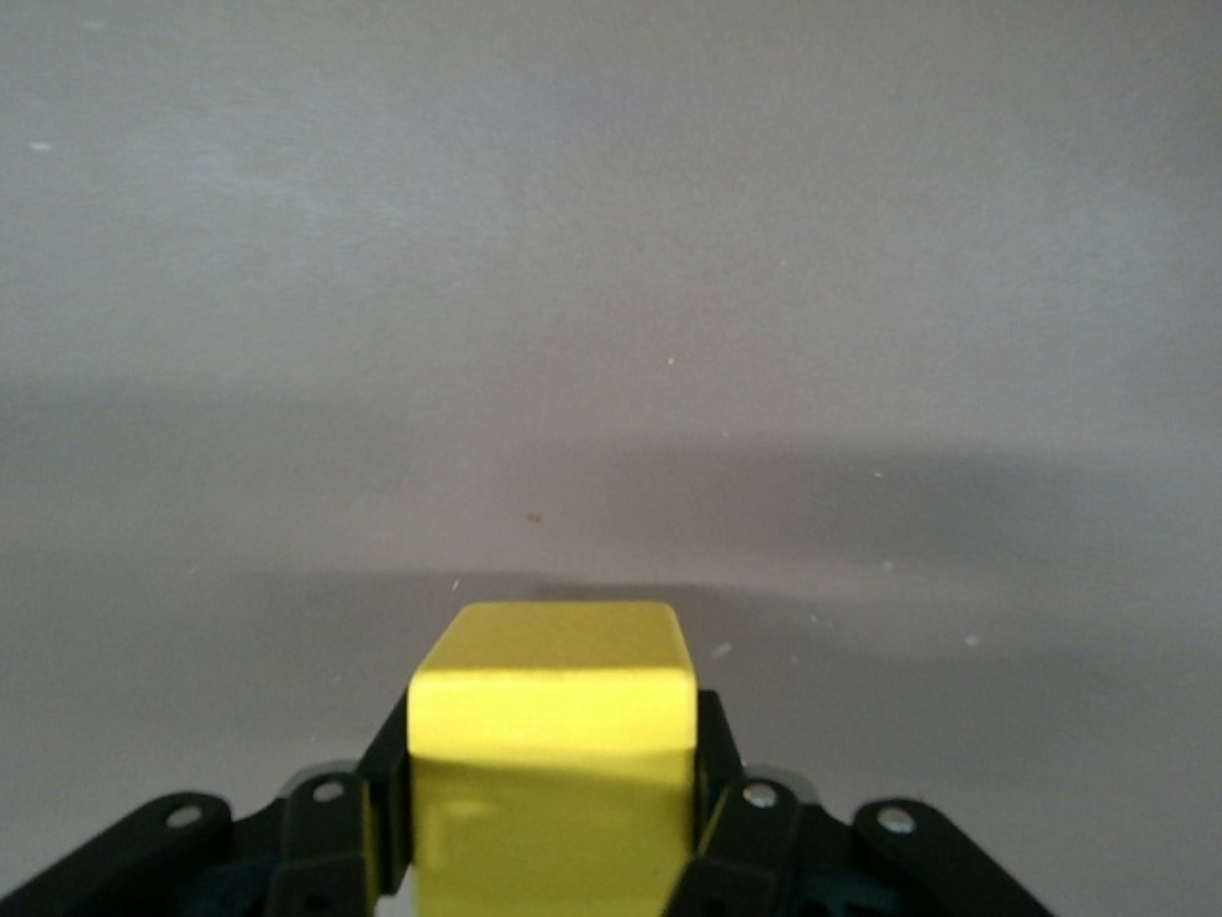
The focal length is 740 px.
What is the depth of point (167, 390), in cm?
20.8
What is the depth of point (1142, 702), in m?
0.221
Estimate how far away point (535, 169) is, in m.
0.197
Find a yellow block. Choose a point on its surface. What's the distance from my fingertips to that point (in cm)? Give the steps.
Where the fingertips would meet: pixel (567, 730), depth ≈ 16.4 cm
Yellow block: pixel (548, 707), depth ≈ 12.8 cm
Ahead = object depth - fingertip depth = 12.8 - 16.4 = -3.6 cm
Right of the fingertips ≈ -0.1 cm
Down from the fingertips ≈ -1.7 cm
Distance = sqrt(ahead^2 + right^2 + down^2) = sqrt((-3.6)^2 + (-0.1)^2 + (-1.7)^2) = 4.0 cm
